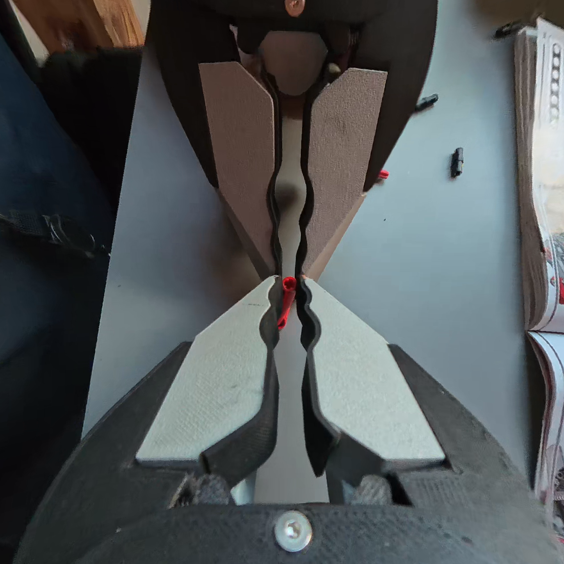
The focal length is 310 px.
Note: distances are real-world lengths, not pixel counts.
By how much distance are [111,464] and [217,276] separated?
0.399 feet

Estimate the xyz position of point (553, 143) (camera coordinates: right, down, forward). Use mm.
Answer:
(165, -83, 196)

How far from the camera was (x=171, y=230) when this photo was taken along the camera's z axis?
181mm

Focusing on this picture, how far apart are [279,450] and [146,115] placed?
202mm

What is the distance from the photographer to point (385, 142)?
0.404 ft

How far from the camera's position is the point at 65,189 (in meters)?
0.216

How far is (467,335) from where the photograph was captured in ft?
0.572

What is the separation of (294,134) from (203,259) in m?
0.094

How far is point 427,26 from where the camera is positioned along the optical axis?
10.7cm

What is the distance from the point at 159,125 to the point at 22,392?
17.6 centimetres

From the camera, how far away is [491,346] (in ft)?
0.569

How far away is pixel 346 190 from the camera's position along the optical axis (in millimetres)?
132

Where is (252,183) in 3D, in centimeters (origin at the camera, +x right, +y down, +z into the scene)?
(-1.2, -3.9, 13.2)

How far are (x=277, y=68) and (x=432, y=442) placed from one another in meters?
0.146

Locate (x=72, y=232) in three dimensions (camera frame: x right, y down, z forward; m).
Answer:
(-0.126, -0.028, 0.198)

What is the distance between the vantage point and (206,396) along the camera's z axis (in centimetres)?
7.6

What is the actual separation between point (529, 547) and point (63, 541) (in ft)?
0.251

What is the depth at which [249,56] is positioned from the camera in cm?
12.2
